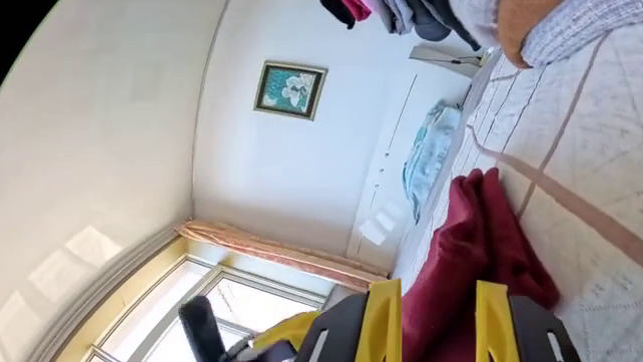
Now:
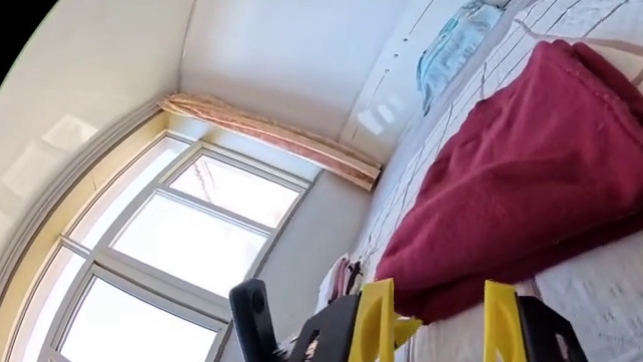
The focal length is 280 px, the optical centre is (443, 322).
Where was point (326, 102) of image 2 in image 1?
[328, 222]
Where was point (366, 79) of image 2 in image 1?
[360, 196]
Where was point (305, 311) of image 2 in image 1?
out of view
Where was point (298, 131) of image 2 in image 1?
[308, 252]
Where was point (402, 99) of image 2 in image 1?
[396, 207]
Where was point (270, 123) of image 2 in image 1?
[282, 246]
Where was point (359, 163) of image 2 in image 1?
[367, 275]
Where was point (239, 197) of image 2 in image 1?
[262, 316]
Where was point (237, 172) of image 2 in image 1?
[258, 293]
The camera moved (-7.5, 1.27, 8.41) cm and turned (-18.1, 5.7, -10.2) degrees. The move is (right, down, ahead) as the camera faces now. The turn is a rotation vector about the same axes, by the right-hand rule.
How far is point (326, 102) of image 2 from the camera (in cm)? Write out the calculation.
Match in image 1: (328, 222)
Lens distortion: too large to triangulate
Estimated depth ≈ 203.1 cm
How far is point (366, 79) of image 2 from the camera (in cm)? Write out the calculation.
Match in image 1: (360, 196)
Lens distortion: too large to triangulate
Estimated depth ≈ 185.6 cm
